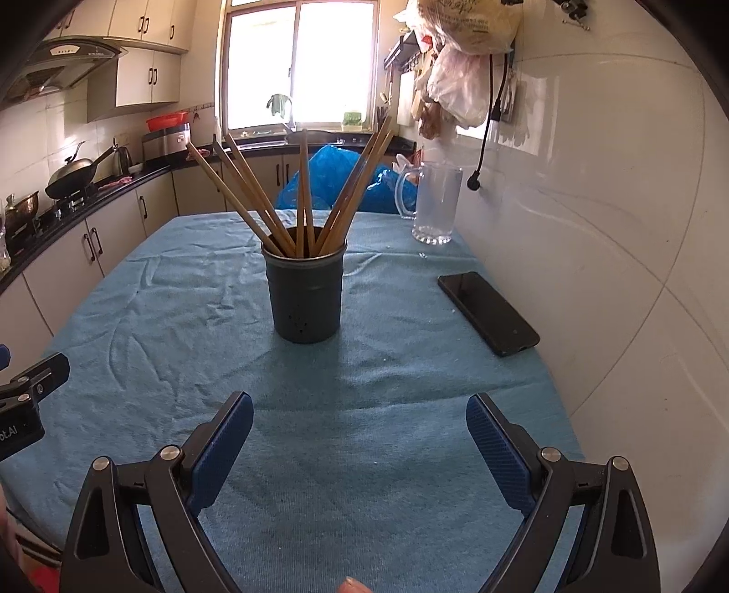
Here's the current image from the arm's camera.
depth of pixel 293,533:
145 millimetres.
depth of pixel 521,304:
506 millimetres.
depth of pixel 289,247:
271 millimetres.
